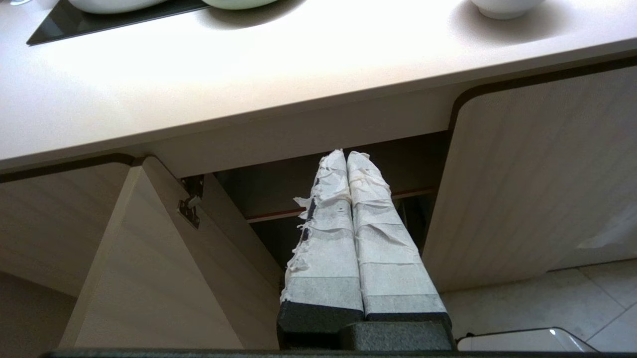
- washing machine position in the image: Washing machine not visible
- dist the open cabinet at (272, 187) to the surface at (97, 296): 22 inches
